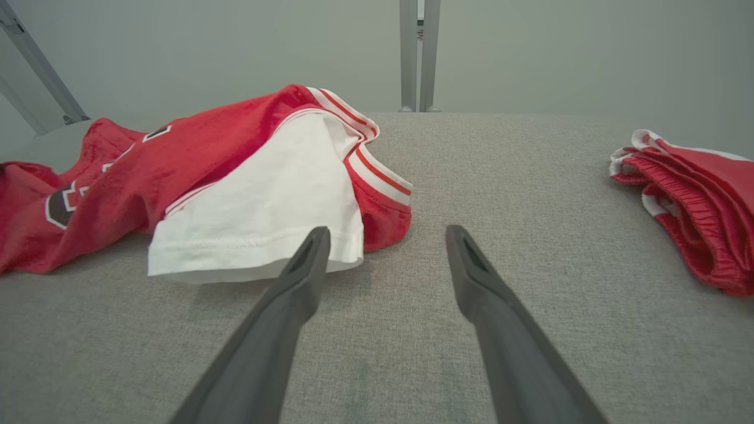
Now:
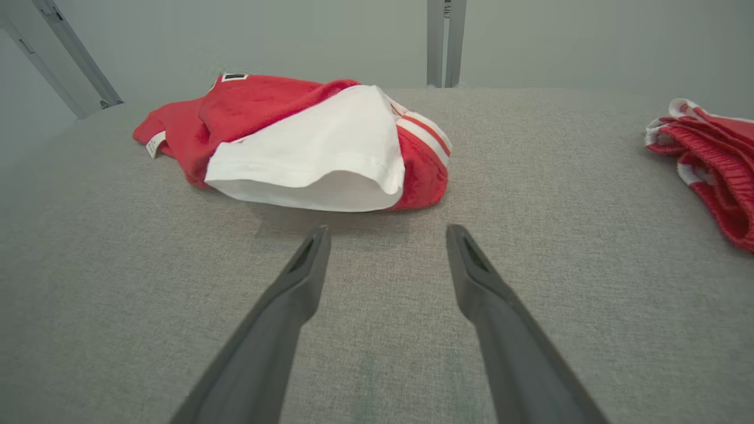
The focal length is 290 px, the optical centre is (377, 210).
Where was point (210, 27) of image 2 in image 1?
[181, 44]
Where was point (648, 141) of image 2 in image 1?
[612, 171]
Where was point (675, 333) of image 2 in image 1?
[644, 381]
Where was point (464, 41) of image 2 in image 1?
[437, 65]
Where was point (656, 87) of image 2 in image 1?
[621, 111]
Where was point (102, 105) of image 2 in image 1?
[65, 120]
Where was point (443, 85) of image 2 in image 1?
[417, 107]
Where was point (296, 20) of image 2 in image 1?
[270, 41]
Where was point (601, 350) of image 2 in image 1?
hidden
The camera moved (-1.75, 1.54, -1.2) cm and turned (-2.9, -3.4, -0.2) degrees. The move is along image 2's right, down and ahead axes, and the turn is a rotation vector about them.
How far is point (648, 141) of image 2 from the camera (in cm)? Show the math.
Match in image 1: (612, 171)
Lens distortion: too large to triangulate
Estimated depth ≈ 25.0 cm
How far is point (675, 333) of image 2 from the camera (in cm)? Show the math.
Match in image 1: (644, 381)
Lens distortion: too large to triangulate
Estimated depth ≈ 15.7 cm
